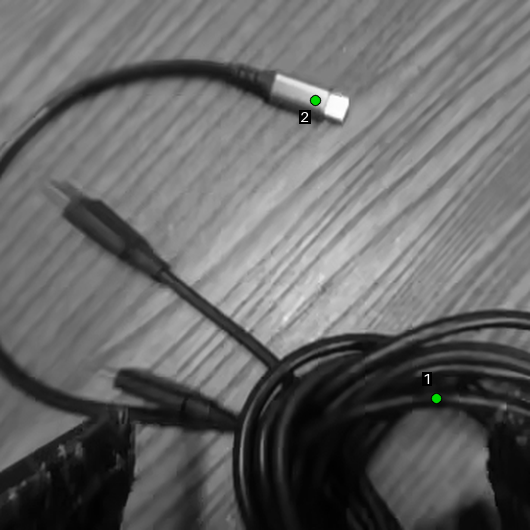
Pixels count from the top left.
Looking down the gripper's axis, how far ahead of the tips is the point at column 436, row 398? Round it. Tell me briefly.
Close to 3 centimeters.
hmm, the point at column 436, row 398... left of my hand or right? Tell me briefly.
I'm going with right.
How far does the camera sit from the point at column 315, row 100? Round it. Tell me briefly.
It's 17 centimeters away.
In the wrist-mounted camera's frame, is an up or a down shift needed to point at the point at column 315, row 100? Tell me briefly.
Head up to aim at the point at column 315, row 100.
